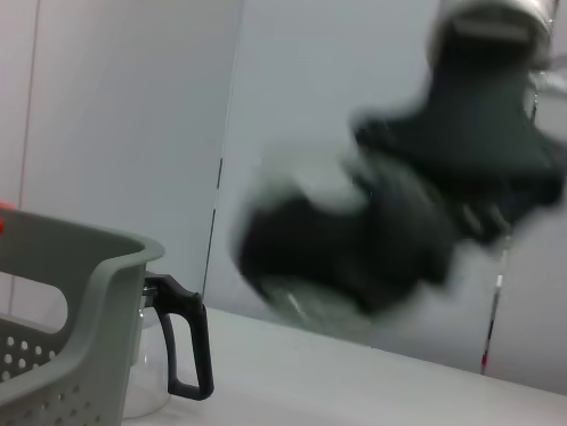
> Farther one, pixel (310, 103) or pixel (96, 362)?
Pixel (310, 103), it's more distant.
> Seen from the camera, which is farther off, pixel (204, 275) or pixel (129, 241)?
Pixel (204, 275) is more distant.
> Say the depth of pixel (185, 183). I need it in m.
I'd say 0.895 metres.
> Pixel (377, 65) is how far from pixel (204, 275)? I need it in m.
About 0.377 metres.
> need distance pixel (129, 241) to pixel (185, 183)
I need it in m.
Approximately 0.545 metres.
> At what distance from the camera does pixel (377, 65) appear? I need it in m.
Maybe 0.917 metres.
> Please estimate how far pixel (566, 288) lies from pixel (96, 362). I need it in m.
approx 0.735 metres
> Depth estimate for pixel (566, 288), please. I need it in m.
The depth is 0.889 metres.
